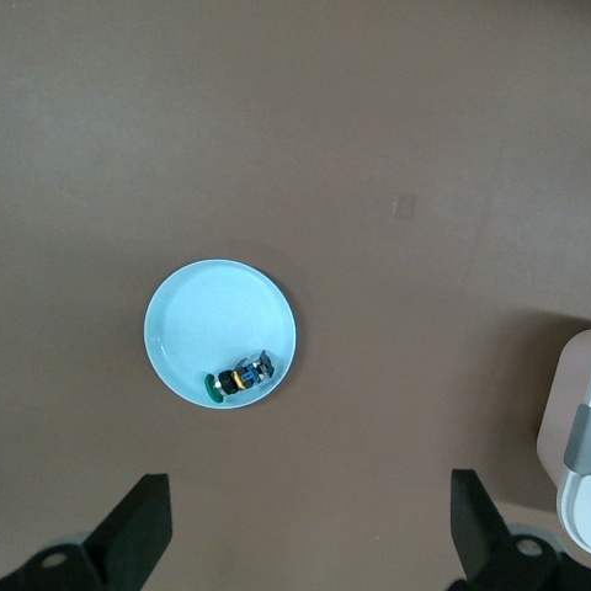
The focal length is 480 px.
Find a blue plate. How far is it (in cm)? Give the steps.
Pixel: (219, 331)
Edges: (144, 334), (296, 334)
Apparent size = 296 - 144 = 152 px
Physical size ≈ 18.8 cm
Depth = focal length * physical size / apparent size = 480 * 18.8 / 152 = 59.4 cm
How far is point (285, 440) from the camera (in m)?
0.61
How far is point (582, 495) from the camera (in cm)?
45.4
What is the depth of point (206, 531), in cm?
63.3
